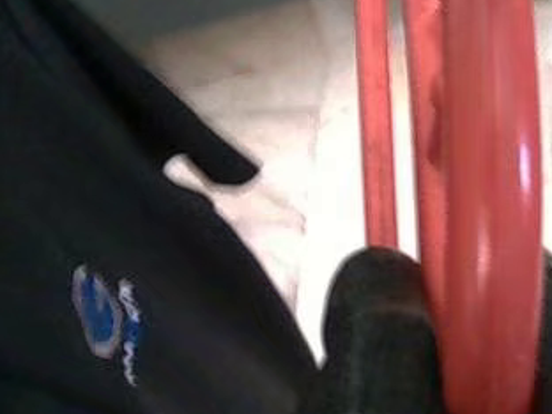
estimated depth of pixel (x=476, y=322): 2 inches.
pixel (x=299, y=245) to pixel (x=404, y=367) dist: 37 inches.
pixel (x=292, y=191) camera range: 42 inches.
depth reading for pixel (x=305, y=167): 43 inches.
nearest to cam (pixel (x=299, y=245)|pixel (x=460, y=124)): Pixel (x=460, y=124).
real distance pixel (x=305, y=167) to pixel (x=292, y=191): 2 inches.
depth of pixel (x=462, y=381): 2 inches.
